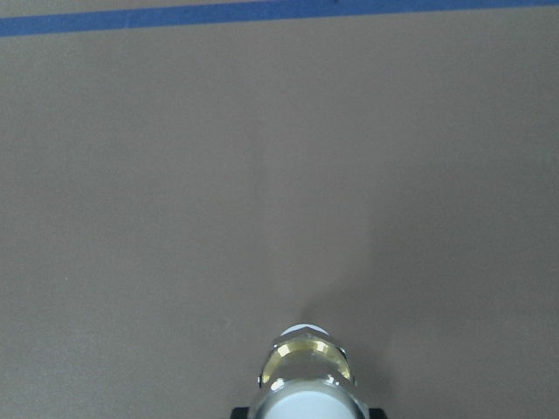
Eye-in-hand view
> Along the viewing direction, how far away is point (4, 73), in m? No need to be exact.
Close to 0.22 metres.
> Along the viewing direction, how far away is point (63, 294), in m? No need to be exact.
Close to 0.22 metres.
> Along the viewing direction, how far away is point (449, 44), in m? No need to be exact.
Close to 0.21 metres.
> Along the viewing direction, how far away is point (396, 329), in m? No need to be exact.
Close to 0.21 metres.
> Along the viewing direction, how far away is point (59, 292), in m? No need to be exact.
Close to 0.22 metres.
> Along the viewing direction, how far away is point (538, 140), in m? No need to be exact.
Close to 0.20 metres.
